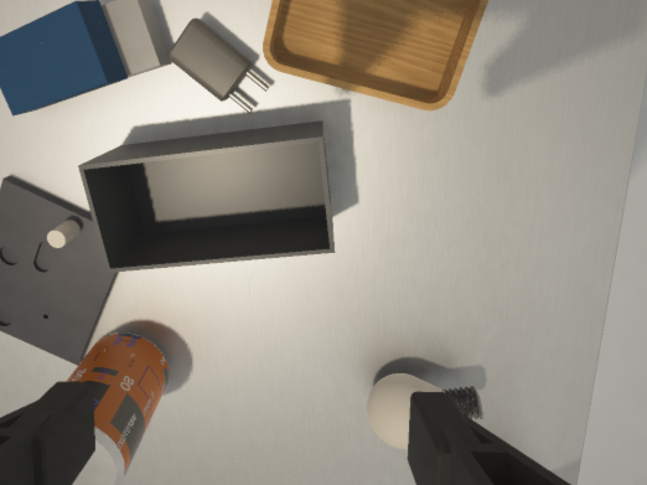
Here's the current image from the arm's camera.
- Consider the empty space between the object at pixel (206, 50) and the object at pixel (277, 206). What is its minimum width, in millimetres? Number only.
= 13
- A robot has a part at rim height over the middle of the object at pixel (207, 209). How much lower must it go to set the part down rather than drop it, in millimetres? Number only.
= 65
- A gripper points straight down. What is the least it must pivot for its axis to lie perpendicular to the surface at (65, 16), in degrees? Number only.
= 18
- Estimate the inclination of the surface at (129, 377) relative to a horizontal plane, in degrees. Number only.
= 90
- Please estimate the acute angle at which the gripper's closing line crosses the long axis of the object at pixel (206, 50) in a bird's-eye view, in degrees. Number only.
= 38
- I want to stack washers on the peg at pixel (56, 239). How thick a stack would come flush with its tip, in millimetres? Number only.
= 23
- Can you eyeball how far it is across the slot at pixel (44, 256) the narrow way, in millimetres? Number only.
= 14
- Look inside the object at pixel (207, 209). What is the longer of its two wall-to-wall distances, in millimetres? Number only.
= 148
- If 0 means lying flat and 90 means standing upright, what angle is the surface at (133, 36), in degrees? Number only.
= 0
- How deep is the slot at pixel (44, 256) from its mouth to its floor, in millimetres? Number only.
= 4
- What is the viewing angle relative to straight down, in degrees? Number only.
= 22
